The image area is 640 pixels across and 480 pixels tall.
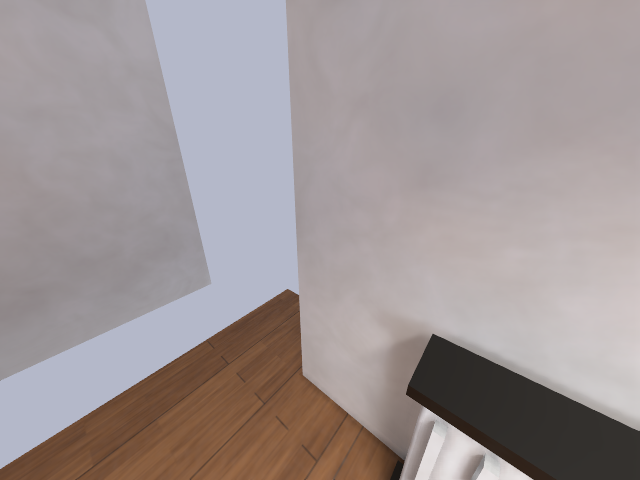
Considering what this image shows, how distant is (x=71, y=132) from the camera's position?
1819 millimetres

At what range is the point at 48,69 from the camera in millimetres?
1658

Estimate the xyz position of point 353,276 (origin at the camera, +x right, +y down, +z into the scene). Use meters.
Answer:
(0.179, 0.195, 1.198)

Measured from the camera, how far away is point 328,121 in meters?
1.005

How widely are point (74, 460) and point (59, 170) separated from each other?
206.9 centimetres

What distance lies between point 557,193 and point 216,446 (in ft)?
7.107

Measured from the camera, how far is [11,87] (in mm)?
1562

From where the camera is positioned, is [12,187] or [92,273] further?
[92,273]

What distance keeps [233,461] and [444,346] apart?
1.505 m

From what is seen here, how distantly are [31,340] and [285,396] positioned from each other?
7.441 feet

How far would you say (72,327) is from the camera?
84.01 inches

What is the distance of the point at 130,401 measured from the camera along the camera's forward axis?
1725 millimetres

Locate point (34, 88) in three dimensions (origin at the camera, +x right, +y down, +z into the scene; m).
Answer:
(-2.074, -1.100, 1.633)

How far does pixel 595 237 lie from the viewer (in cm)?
60.1

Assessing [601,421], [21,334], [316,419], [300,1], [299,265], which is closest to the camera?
[601,421]

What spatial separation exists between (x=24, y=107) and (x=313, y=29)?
87.48 inches

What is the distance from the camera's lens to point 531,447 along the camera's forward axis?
58.8cm

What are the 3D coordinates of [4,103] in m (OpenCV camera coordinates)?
(-2.185, -0.945, 1.557)

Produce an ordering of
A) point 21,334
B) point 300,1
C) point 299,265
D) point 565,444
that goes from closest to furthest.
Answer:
point 565,444 < point 300,1 < point 299,265 < point 21,334

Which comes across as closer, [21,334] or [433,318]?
[433,318]

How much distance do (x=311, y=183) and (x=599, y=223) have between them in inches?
39.78

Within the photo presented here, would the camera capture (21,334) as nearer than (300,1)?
No

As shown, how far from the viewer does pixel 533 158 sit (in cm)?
62.9
